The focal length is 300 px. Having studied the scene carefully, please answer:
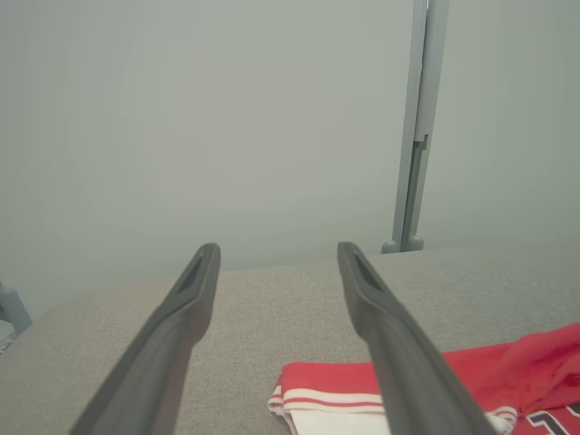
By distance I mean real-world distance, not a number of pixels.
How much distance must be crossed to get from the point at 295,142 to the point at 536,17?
0.594 metres

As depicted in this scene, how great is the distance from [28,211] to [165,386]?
77.8 cm

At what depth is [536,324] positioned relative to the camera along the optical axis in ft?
0.968

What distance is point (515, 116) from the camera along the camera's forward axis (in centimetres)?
71.2

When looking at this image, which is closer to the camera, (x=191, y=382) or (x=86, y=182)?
(x=191, y=382)

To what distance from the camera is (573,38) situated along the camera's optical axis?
26.03 inches

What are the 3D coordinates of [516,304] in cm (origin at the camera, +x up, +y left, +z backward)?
(-9.9, -25.6, -32.6)

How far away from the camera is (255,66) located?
0.598 m

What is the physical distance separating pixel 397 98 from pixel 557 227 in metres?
0.645

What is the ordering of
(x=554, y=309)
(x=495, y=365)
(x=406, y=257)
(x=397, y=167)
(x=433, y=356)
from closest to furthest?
(x=433, y=356) < (x=495, y=365) < (x=554, y=309) < (x=406, y=257) < (x=397, y=167)

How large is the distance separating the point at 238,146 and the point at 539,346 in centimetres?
57.9

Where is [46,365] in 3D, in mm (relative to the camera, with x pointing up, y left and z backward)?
(-156, 258, -289)

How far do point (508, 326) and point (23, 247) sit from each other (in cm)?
90.1

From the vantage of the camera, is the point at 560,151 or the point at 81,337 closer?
the point at 81,337

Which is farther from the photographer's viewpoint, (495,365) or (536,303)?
(536,303)

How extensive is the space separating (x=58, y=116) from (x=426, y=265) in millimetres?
719

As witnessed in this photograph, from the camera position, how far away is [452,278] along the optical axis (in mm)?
384

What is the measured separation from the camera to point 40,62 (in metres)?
0.528

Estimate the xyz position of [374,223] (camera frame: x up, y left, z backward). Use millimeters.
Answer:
(-16, -215, -760)

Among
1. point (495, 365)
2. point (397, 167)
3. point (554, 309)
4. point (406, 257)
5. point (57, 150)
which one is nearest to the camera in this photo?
point (495, 365)

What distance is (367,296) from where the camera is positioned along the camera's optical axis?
0.263ft

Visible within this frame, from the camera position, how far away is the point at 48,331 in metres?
0.345

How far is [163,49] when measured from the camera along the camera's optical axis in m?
0.561
